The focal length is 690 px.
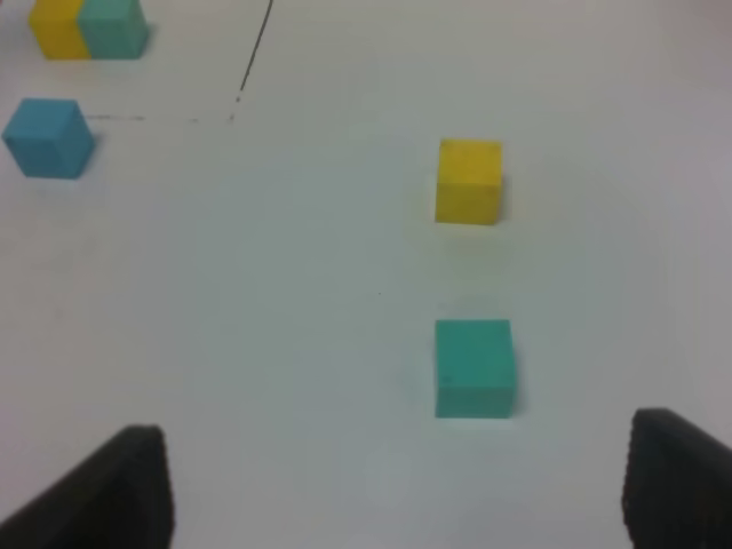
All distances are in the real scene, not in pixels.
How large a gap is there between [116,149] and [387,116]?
0.688 feet

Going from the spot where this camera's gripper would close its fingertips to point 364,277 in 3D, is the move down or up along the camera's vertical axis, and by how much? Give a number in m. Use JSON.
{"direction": "up", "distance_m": 0.032}

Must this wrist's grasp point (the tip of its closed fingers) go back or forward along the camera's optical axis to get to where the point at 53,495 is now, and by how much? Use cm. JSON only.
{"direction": "back", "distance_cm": 2.7}

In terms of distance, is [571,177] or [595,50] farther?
[595,50]

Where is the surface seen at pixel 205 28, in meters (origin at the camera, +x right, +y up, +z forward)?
(-0.143, 0.227, 0.627)

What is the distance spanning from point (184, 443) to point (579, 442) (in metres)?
0.211

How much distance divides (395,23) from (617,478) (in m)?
0.434

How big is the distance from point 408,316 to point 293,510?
0.134 metres

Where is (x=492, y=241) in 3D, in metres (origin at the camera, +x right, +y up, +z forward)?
(0.085, 0.024, 0.455)

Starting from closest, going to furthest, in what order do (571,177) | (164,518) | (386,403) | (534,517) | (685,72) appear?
(164,518) < (534,517) < (386,403) < (571,177) < (685,72)

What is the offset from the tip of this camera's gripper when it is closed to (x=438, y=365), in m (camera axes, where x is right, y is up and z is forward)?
(0.035, -0.015, 0.241)

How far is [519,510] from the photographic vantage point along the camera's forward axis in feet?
1.135

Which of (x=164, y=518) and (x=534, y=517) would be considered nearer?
(x=164, y=518)

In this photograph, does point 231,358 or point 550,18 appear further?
point 550,18

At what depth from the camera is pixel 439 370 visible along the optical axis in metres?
0.359

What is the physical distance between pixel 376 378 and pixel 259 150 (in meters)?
0.217

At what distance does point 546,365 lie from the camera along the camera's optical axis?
0.396 metres

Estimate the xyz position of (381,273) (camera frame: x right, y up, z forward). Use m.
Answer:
(0.012, 0.003, 0.443)

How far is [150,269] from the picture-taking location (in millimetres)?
454

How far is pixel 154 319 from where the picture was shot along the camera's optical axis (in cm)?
42.9

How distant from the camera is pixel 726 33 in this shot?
0.584m

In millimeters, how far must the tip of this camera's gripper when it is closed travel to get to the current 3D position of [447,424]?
264

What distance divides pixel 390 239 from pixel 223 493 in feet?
0.635

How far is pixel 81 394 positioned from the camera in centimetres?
39.9

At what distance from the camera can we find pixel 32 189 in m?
0.507

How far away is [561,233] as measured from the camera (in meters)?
0.456

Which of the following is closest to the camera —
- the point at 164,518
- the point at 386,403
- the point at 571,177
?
the point at 164,518
